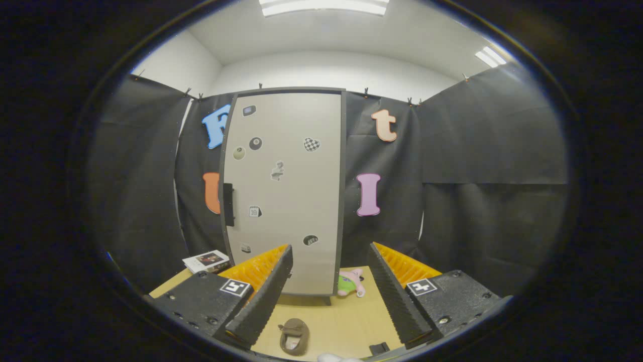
<question>Farther one, the spot at pixel (361, 82) or the small booklet located at (207, 260)? Answer in a sentence.</question>
<answer>My answer is the spot at pixel (361, 82).</answer>
<question>Out of the spot at pixel (278, 102) and the spot at pixel (421, 193), which is closer in? Answer in a sentence.</question>
<answer>The spot at pixel (278, 102) is the nearer one.</answer>
<question>distance camera the spot at pixel (336, 189)
Answer in a sentence.</question>
<answer>The depth is 18.4 inches.</answer>
<question>quick q: the shoe cabinet located at (284, 191) farther from cam than the spot at pixel (383, 229)?</question>
<answer>No</answer>
<question>Tell me the distance from the camera to the spot at pixel (439, 121). Tell me briefly.</question>
<answer>Somewhere near 38.1 inches.</answer>
<question>Measure the straight-line distance from the shoe cabinet located at (284, 191) to the spot at pixel (421, 193). Tell me briefly.</question>
<answer>Just about 45.4 inches.</answer>
<question>Can you measure the small booklet located at (207, 260) to the spot at pixel (336, 189)? Tell me briefly.</question>
<answer>Straight line: 35.1 inches.</answer>
<question>the depth at the spot at pixel (386, 207)? Tell me briefly.</question>
<answer>45.4 inches from the camera.</answer>
